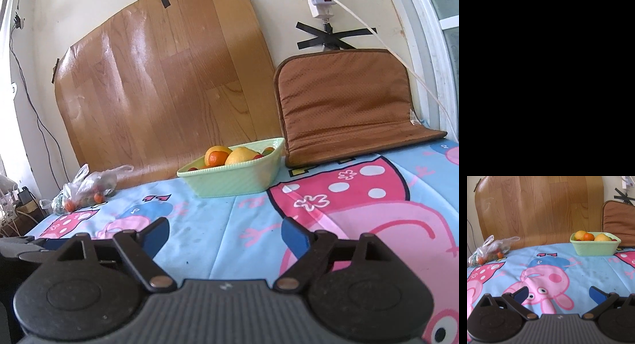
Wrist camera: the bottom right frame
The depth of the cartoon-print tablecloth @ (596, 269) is 0.23 metres.
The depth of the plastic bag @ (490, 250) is 0.39 metres.
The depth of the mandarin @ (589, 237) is 0.30 metres.
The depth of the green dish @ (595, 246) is 0.26 metres.
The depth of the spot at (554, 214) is 0.45 metres.
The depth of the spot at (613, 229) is 0.42 metres.
